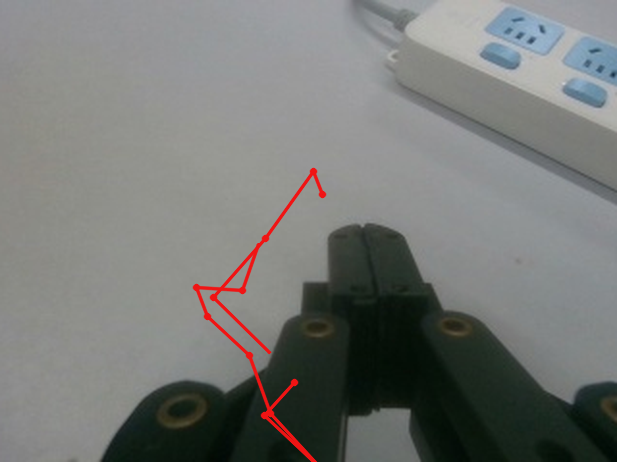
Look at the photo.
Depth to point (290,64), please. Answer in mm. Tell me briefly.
About 237mm from the camera.

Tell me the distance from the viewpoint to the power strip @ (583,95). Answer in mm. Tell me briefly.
181mm, roughly.

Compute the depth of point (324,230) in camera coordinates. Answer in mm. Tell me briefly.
Approximately 175mm.

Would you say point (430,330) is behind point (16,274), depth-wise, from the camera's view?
no

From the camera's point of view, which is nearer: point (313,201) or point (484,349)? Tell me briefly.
Point (484,349), it seems.

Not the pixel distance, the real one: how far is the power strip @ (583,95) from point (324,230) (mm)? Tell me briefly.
About 130mm.

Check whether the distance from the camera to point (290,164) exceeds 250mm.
no

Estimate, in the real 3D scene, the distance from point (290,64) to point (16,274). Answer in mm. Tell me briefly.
About 167mm, straight-line.

